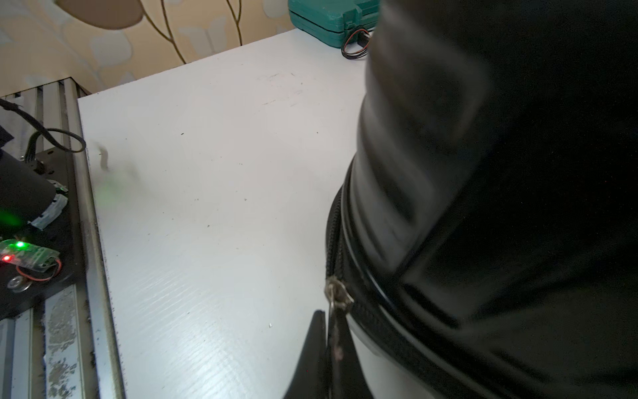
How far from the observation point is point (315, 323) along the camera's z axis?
3.47 inches

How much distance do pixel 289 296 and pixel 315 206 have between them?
0.09 m

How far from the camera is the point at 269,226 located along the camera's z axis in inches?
9.15

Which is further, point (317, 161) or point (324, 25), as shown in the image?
point (324, 25)

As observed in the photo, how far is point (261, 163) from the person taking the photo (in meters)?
0.28

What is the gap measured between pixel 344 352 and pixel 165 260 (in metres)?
0.21

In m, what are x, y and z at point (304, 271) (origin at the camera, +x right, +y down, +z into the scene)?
(-0.015, 0.063, 0.205)

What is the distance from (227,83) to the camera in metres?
0.40

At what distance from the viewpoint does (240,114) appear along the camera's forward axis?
1.135 feet

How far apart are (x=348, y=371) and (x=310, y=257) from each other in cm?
14.8

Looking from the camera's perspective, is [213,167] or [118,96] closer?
[213,167]

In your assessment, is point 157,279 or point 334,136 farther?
point 334,136

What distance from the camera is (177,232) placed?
0.23 metres

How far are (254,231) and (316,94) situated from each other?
0.822 ft

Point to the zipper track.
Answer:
(333, 241)

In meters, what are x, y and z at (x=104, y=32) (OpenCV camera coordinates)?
(-0.400, -0.283, 0.411)

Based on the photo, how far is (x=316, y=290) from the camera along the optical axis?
7.69 inches

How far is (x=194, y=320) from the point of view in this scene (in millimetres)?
184
